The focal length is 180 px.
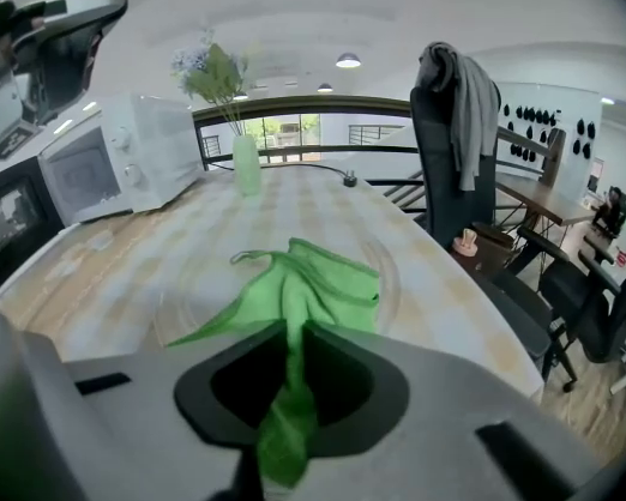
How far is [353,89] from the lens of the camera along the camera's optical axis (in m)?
4.42

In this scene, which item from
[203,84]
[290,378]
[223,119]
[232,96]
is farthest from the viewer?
[223,119]

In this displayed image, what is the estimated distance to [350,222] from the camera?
261 millimetres

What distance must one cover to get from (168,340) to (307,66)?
21.977 feet

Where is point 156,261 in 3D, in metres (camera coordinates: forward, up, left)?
(0.182, -0.019, 0.199)

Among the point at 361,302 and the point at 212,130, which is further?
the point at 212,130

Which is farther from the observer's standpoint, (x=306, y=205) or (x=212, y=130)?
(x=212, y=130)

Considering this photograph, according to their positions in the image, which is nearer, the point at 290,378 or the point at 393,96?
the point at 290,378

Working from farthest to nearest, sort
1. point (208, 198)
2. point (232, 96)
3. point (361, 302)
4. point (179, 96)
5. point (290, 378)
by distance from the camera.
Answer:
point (179, 96)
point (208, 198)
point (232, 96)
point (361, 302)
point (290, 378)

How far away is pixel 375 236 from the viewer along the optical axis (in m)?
0.23

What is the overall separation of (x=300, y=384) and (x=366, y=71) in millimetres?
6393

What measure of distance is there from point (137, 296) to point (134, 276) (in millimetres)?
42

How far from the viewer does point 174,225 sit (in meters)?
0.26

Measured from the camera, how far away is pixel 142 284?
0.15 metres

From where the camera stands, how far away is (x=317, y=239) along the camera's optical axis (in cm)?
22.6

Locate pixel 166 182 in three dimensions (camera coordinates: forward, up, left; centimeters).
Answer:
(30.1, 14.3, 32.0)

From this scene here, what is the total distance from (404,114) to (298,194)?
796mm

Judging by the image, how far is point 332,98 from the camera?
0.62 metres

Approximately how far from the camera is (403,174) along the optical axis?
2394mm

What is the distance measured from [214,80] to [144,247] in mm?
290

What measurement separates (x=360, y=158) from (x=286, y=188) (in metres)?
2.18

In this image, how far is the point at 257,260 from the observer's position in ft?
0.62

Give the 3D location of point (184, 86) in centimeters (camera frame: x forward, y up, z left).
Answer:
(17.5, 26.0, 20.2)
